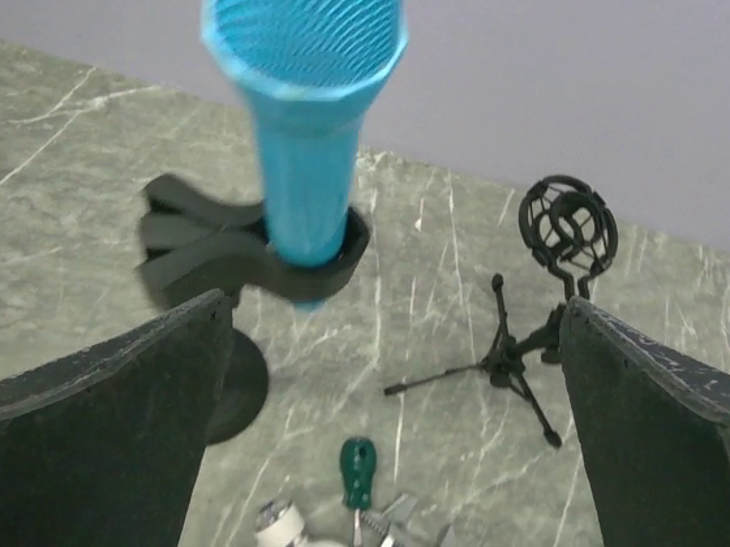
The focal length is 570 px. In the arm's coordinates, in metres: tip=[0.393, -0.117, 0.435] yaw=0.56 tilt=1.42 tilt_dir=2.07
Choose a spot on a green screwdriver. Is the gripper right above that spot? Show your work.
Green screwdriver: pixel (357, 452)
Where the gripper would land: (231, 477)
Gap right in the picture ≈ 0.103 m
Gap up in the picture ≈ 0.024 m
Picture right, in the arm's axes = (cos(yaw), sin(yaw)) = (cos(0.56), sin(0.56)) = (0.847, 0.531)
Picture up, in the arm's axes = (-sin(yaw), cos(yaw)) = (-0.531, 0.847)
Move = gap right × picture right + gap up × picture up = 0.103 × (0.847, 0.531) + 0.024 × (-0.531, 0.847) = (0.074, 0.075) m
New position = tip + move = (0.393, -0.117) + (0.074, 0.075) = (0.467, -0.042) m
Distance to move = √(0.074² + 0.075²) = 0.105 m
Lined up (within 0.02 m)? 0.105 ≥ 0.02, so no
